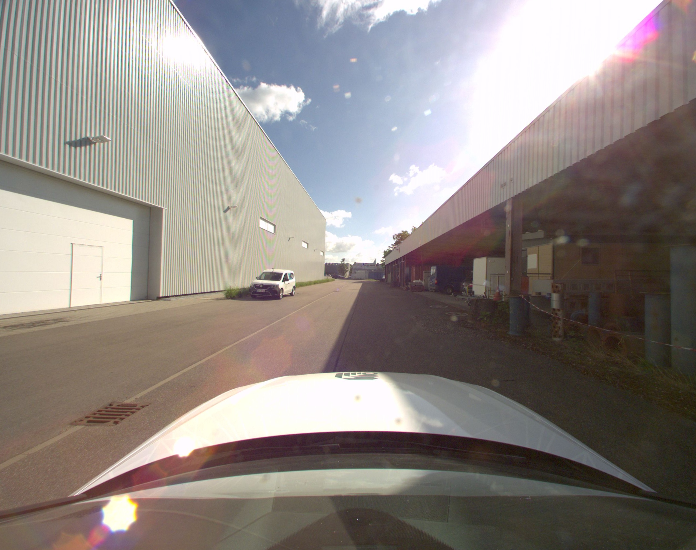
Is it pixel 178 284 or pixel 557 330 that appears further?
pixel 178 284

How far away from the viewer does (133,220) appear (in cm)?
1168

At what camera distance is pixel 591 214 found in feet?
46.4

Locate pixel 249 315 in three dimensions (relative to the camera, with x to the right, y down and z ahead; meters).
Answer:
(-3.83, 1.55, 9.67)

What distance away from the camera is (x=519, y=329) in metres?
6.49

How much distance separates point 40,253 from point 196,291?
707cm

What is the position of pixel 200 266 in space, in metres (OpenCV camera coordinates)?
(-9.07, -0.39, 15.57)

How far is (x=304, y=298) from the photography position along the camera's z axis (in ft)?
56.5

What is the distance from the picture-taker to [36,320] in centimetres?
710

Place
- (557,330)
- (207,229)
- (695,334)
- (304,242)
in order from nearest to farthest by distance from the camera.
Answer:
(695,334) < (557,330) < (207,229) < (304,242)

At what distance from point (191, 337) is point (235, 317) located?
9.41 feet

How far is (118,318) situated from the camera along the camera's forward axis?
8.08 metres

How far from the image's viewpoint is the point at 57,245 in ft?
29.1

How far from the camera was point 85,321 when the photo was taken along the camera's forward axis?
24.3ft

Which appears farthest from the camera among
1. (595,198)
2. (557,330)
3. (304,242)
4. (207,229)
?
(304,242)

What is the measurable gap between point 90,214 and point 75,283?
2616 mm

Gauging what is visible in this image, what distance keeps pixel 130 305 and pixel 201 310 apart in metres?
3.39

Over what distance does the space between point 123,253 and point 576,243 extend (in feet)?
58.4

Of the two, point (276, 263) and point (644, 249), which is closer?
point (644, 249)

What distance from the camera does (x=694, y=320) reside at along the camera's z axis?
13.5 ft

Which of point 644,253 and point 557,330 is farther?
point 644,253

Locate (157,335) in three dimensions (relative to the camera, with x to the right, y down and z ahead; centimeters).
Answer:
(-481, 151, 641)

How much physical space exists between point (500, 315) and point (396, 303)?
6794mm
